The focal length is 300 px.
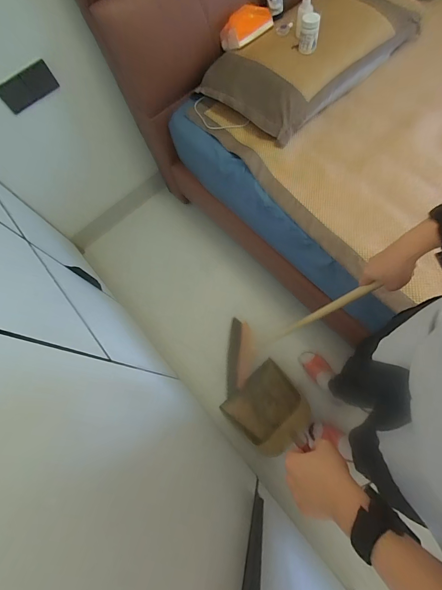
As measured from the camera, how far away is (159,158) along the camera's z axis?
129.4cm

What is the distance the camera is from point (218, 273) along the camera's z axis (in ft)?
5.177

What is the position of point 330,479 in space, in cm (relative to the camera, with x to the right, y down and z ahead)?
(13.5, 22.6, 38.2)

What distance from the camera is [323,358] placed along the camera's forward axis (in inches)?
45.99

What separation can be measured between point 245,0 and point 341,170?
724mm

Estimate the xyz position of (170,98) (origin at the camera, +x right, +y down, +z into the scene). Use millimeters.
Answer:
(-180, -710, 1053)

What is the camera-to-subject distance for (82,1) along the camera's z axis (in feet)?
2.589

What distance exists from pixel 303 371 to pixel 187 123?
101.0 cm

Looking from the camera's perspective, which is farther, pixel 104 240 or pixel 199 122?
pixel 104 240

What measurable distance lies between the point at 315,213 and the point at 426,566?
2.372ft

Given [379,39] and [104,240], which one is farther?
[104,240]

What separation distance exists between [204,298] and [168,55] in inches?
40.49

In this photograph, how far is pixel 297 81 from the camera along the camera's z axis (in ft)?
3.354

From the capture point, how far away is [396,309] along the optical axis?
0.735 metres

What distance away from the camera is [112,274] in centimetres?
153.7

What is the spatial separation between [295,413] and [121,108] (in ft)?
4.630

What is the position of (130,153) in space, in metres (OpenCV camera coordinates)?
(-0.433, -0.679, 1.419)

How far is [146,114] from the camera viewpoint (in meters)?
1.079

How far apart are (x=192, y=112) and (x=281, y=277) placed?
2.224ft

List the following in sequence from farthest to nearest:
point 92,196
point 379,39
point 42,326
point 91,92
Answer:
point 92,196
point 91,92
point 379,39
point 42,326

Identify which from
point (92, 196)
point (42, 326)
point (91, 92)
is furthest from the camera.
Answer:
point (92, 196)

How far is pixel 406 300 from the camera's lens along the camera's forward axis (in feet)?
2.358

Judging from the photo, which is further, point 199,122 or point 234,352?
point 234,352
